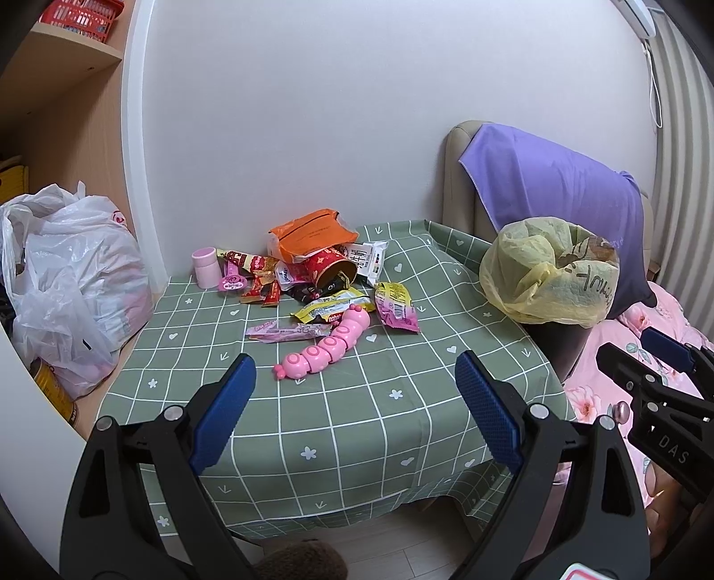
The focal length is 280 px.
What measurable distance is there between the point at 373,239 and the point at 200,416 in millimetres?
511

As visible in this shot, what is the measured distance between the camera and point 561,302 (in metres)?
0.259

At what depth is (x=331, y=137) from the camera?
47.1cm

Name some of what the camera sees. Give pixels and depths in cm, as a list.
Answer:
- wrappers [321,277]: 40.9 cm
- desk [357,424]: 23.1 cm
- white wall [290,112]: 43.5 cm

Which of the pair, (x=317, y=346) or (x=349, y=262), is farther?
(x=349, y=262)

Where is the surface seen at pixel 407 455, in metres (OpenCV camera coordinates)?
(0.053, 0.166, 0.230)

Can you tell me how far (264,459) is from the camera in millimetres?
201

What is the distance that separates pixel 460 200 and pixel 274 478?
55.4 cm

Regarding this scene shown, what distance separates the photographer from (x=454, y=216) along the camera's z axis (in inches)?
20.92

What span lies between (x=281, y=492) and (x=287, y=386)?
0.119 m

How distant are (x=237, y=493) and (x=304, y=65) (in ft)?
2.201

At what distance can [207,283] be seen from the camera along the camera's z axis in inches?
18.55

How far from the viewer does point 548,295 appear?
0.267 meters

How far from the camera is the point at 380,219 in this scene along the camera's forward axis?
1.825 ft

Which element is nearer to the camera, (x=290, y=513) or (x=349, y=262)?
(x=290, y=513)

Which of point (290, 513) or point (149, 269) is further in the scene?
point (149, 269)

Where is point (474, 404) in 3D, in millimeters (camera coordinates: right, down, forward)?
(44, 43, 87)

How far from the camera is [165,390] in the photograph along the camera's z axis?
0.263m
